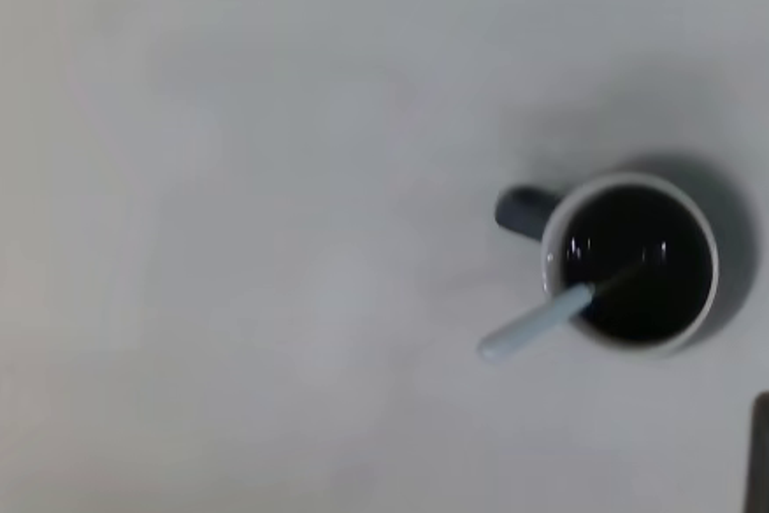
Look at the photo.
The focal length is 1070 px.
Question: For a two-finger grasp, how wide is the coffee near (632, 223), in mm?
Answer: About 68 mm across.

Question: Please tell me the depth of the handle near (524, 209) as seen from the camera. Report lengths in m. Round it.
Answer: Maybe 0.54 m.

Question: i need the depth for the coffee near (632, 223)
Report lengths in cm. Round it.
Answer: Depth: 50 cm.

